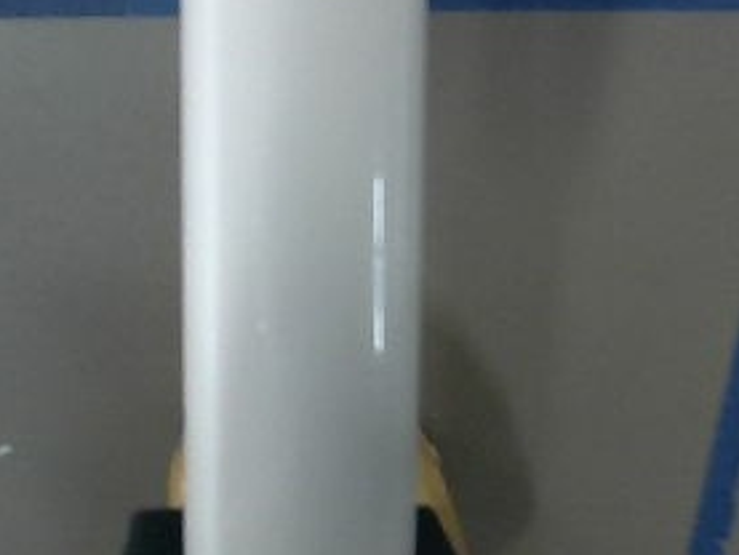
[request] Less than 10 centimeters between the lens and the spot at (4,292)? Return a boolean.
[reply] False
[request] distance from camera to the spot at (548,196) in cm? Tell me briefly.
[reply] About 27.8 centimeters from the camera.
[request] please estimate depth for the spot at (278,334)
In cm, please. Tell me briefly.
[reply] Maybe 12.5 centimeters.
[request] How far is the spot at (321,20) from where the picture was taken in cm? Answer in a sentence.
[reply] The camera is 11.8 centimeters from the spot at (321,20).
